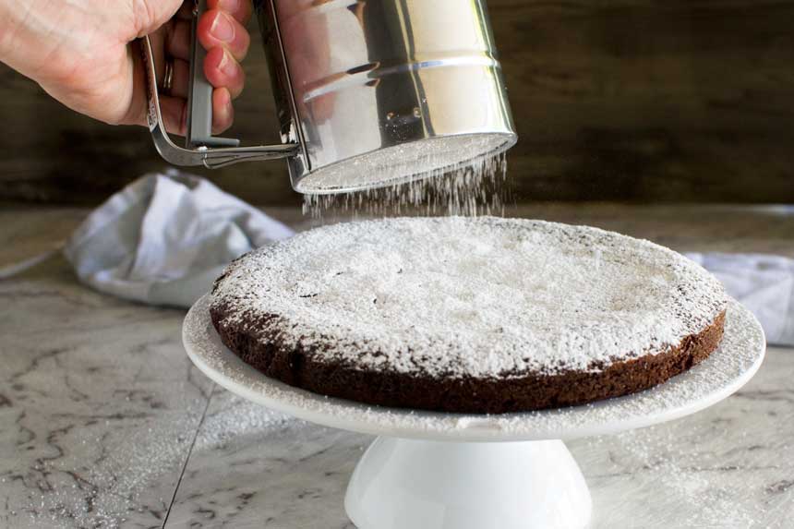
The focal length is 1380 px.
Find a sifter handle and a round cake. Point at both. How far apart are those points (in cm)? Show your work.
Sifter handle: pixel (199, 120), depth ≈ 65.5 cm
Round cake: pixel (468, 313), depth ≈ 61.2 cm
Difference across the image ≈ 15.4 cm
Depth difference = 65.5 − 61.2 = 4.3 cm
Total distance = √(difference across the image² + depth difference²) = √(15.4² + 4.3²) = 16.0 cm
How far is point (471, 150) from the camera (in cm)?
66.9
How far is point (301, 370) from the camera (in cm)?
58.2
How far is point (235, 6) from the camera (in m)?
0.69
